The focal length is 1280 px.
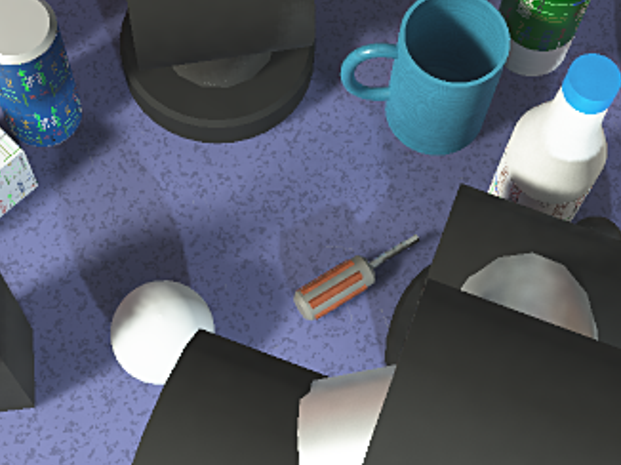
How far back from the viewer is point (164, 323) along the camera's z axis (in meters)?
0.813

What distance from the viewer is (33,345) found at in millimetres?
870

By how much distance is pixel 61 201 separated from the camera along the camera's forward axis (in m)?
0.910

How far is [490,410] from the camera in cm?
53.0

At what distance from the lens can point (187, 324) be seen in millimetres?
818

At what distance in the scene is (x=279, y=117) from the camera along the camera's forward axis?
92.1 cm

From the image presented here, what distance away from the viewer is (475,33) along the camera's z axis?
889 mm

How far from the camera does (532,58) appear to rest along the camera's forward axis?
0.932m

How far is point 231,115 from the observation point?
89.9 centimetres
